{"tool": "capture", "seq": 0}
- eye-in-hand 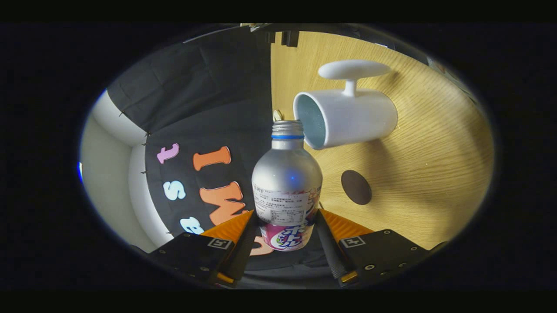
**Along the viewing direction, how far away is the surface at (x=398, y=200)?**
4.6in.

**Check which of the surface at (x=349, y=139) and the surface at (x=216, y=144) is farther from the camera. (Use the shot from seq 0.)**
The surface at (x=216, y=144) is further away.

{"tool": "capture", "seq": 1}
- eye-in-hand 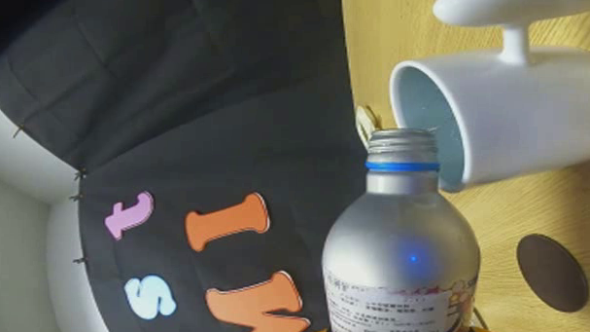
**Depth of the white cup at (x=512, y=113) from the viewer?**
Close to 3.0in.

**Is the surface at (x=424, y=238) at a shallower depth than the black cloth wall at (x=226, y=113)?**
yes

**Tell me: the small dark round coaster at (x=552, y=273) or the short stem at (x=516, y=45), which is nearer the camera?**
The short stem, I think.

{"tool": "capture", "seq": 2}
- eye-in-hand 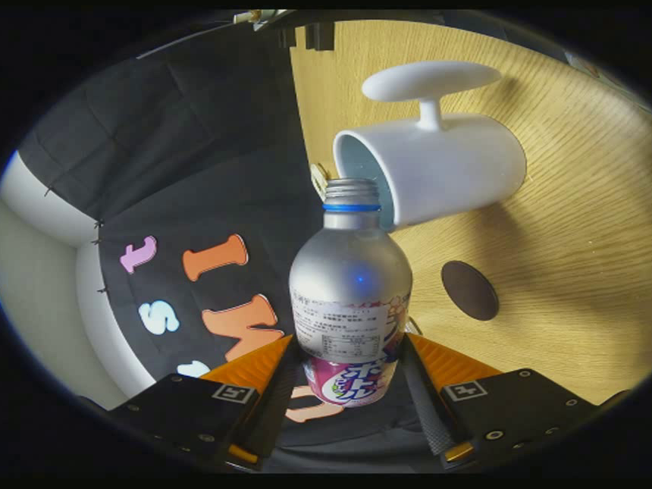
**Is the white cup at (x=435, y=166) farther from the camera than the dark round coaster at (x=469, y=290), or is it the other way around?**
The dark round coaster is the more distant one.

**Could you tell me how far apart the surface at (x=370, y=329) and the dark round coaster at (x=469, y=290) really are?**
My estimate is 5.6in.

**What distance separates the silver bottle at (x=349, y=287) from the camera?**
3.9in from the camera.

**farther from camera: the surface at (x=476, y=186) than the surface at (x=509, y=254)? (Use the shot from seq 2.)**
no

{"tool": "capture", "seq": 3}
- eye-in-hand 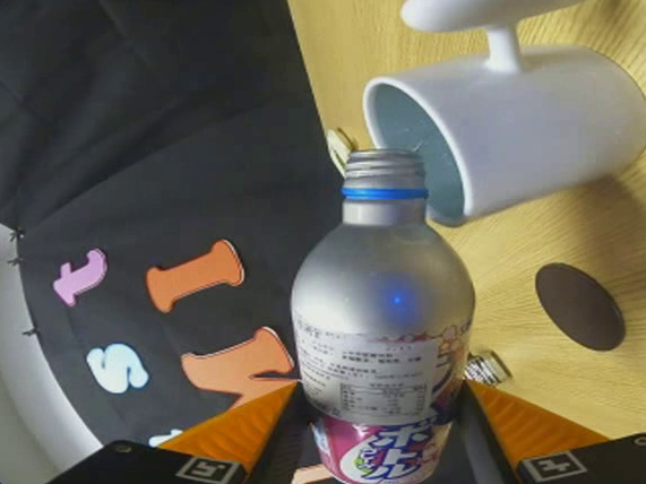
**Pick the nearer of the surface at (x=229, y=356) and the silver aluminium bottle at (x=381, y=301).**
Should be the silver aluminium bottle at (x=381, y=301).

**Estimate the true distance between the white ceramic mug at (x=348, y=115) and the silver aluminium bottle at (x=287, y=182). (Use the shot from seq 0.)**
Looks like 2.8in.

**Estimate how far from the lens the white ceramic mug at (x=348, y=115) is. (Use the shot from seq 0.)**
It's 3.4in away.

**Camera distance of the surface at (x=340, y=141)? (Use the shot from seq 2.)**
Approximately 4.3in.

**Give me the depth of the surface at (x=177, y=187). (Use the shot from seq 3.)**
It's about 30.1in away.

